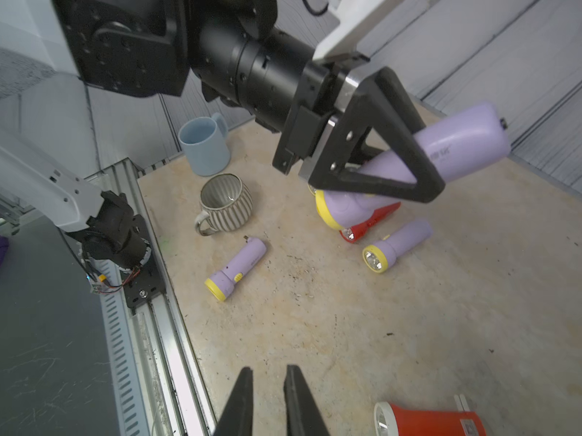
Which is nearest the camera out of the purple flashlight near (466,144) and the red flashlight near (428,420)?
The nearer one is the purple flashlight.
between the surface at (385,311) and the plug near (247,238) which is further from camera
The plug near (247,238).
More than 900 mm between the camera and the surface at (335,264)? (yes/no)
no
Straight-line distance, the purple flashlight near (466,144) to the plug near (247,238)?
Just about 360 mm.
